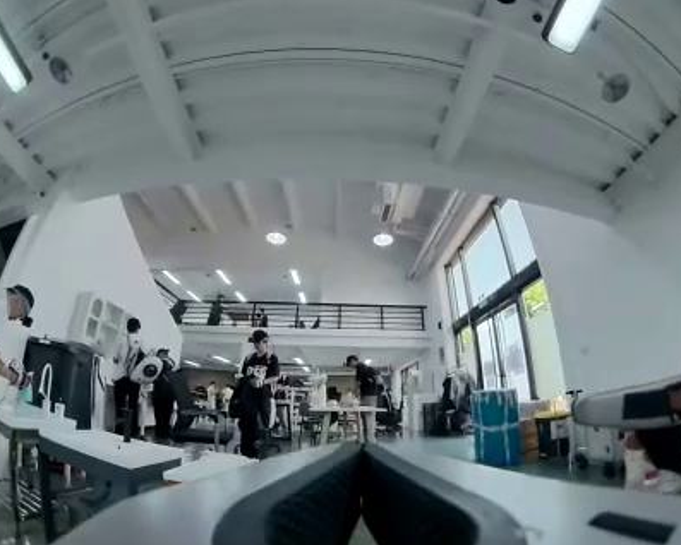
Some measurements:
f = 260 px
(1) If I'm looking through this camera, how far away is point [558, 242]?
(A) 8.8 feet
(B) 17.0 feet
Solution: A
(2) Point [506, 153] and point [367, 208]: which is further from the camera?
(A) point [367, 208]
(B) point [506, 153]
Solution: A
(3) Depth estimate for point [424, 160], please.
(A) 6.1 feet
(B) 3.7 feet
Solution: A
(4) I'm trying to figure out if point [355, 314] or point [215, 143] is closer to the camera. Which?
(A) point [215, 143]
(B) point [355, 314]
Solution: A
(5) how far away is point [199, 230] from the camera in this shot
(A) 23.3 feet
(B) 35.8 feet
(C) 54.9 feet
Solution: A
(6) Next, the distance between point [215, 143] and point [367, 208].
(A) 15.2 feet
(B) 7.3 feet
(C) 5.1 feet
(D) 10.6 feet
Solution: A
